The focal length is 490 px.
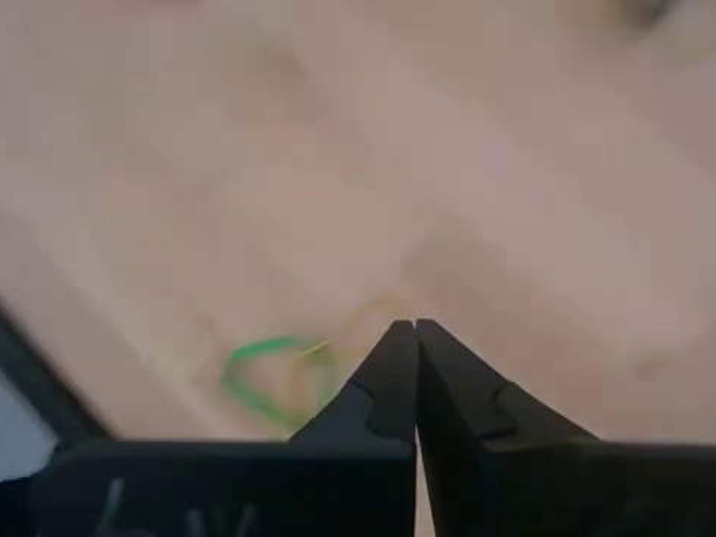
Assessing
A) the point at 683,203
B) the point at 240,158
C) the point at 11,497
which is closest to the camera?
the point at 683,203

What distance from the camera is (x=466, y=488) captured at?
0.223 ft

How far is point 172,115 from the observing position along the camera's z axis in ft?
0.930

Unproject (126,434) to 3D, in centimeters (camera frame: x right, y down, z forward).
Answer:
(-13.9, 9.9, 28.9)

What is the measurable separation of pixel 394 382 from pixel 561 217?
0.668 feet

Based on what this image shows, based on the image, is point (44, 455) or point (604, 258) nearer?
point (604, 258)

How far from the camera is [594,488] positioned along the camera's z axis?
37 millimetres

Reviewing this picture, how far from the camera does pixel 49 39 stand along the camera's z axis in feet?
0.977

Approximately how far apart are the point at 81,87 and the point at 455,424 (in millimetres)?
318

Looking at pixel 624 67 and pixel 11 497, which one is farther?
pixel 11 497

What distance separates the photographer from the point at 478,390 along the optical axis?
71 mm

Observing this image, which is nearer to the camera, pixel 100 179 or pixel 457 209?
pixel 457 209

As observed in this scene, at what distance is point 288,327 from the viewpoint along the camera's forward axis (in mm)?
271

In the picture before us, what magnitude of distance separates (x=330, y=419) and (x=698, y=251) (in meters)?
0.244

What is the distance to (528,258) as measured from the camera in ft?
0.814

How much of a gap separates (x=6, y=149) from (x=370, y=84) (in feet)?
0.765

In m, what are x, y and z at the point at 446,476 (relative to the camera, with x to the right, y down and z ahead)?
(0.014, 0.034, 0.078)

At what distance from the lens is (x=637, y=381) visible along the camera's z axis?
0.783 ft

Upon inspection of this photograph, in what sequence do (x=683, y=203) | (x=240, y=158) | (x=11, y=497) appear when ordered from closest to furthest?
1. (x=683, y=203)
2. (x=240, y=158)
3. (x=11, y=497)

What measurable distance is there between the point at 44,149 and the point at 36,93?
36 millimetres

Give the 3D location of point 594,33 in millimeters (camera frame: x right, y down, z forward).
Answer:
(120, -119, 243)

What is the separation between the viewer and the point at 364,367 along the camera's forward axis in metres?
0.079

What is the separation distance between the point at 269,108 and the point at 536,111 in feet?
0.474
